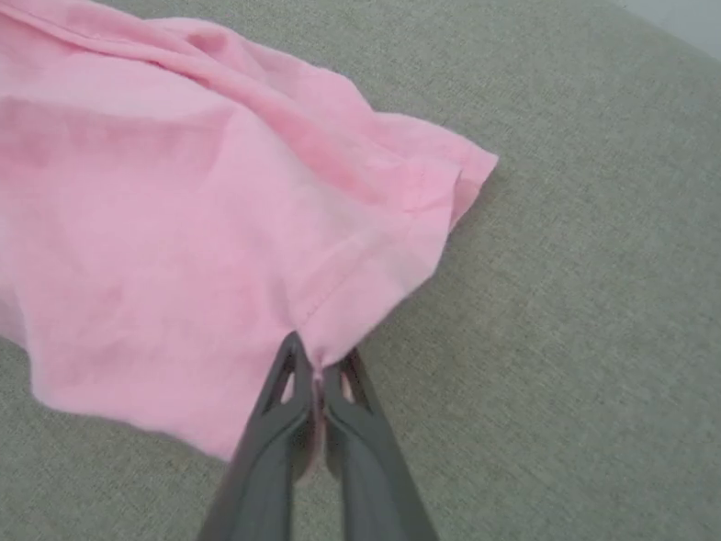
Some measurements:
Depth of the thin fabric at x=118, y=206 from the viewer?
about 17.6 centimetres
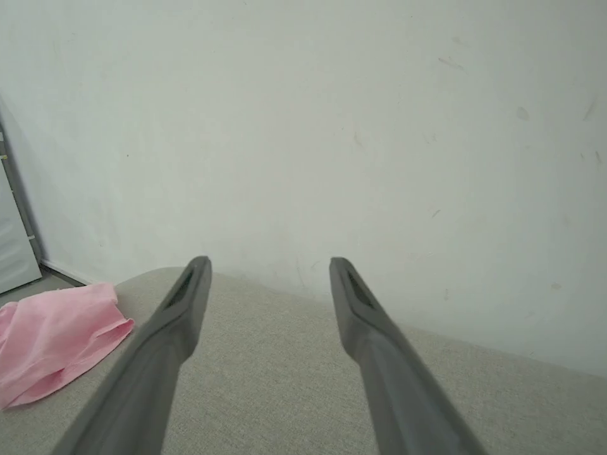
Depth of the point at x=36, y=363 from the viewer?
about 28.3 centimetres
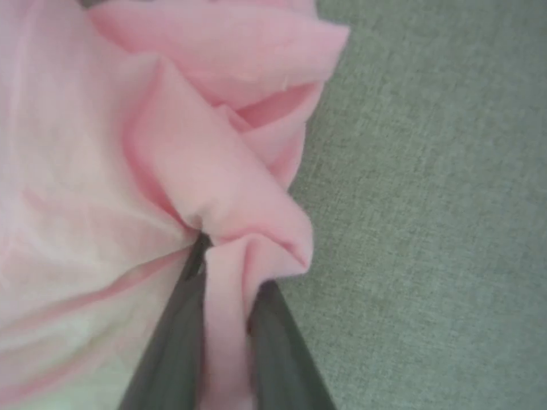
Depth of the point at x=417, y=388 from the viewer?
about 10.4 centimetres
